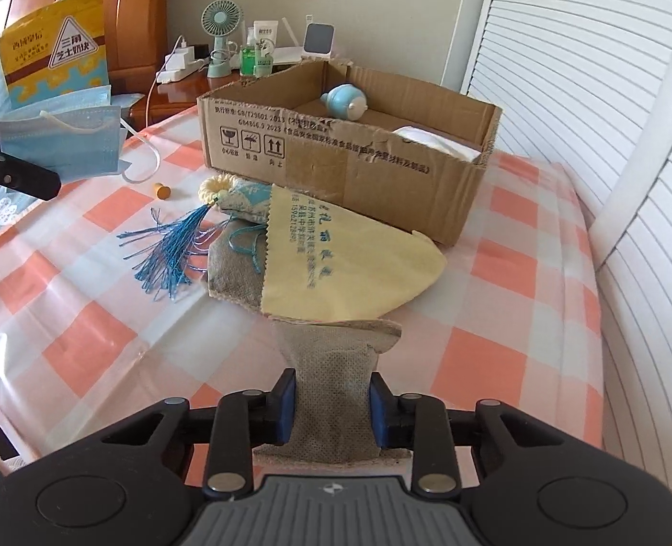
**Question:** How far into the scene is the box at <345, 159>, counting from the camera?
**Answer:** Roughly 10.3 inches

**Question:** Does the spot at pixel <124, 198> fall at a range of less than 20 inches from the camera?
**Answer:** Yes

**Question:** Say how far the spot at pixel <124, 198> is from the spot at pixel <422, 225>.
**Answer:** Roughly 10.7 inches

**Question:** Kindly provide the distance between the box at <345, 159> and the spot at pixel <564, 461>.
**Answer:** Roughly 9.6 inches

